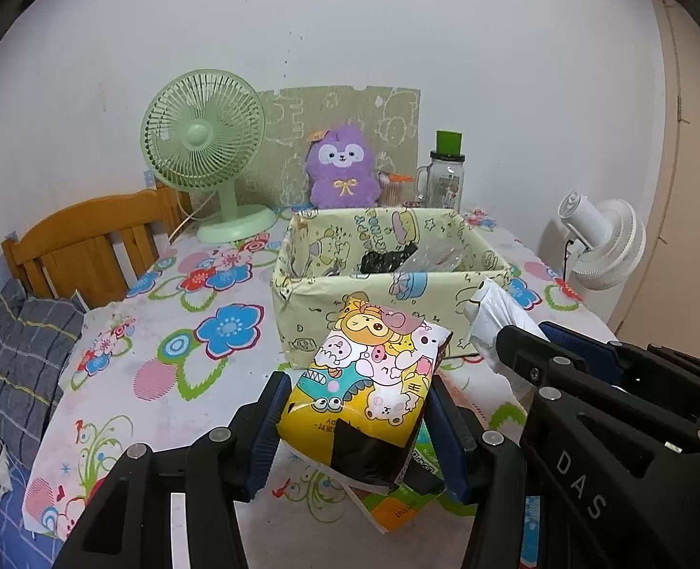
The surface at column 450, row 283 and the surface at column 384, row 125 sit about 53 cm from each other.
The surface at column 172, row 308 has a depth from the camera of 35 cm.
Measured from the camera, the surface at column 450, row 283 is 21 cm away.
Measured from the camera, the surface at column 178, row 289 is 39 cm away.
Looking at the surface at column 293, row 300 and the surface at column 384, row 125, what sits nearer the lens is the surface at column 293, row 300.
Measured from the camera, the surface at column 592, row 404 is 6 cm away.
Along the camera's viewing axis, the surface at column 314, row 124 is 59 cm out.
